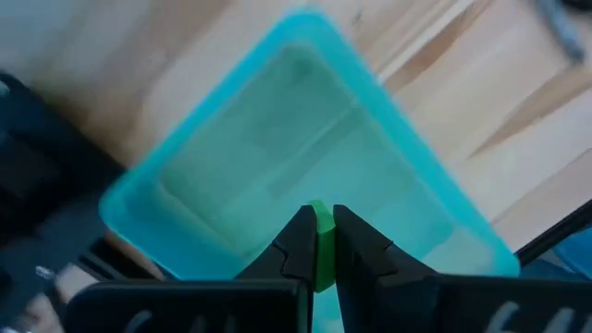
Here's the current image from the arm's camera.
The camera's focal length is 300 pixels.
### Does the pale-green bin located at [166, 199] sit beyond the 200 mm mark from the camera? Answer in JSON.
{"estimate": true}

### which of the surface at [305, 276] and the surface at [425, 179] does the camera see from farther away
Answer in JSON.
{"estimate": "surface at [425, 179]"}

### If I'm looking through this camera, how far away is the surface at [198, 61], in mm? Answer in JSON.
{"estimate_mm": 227}

### Find the depth of the surface at [129, 163]. (Unit: mm) Answer in JSON.
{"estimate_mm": 247}

### Which sits further from the lens, the surface at [348, 293] or the surface at [445, 184]? Answer in JSON.
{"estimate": "surface at [445, 184]"}

### how far apart the pale-green bin located at [166, 199] and the surface at [348, 293]
(Unit: mm) Answer in JSON.
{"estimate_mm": 220}

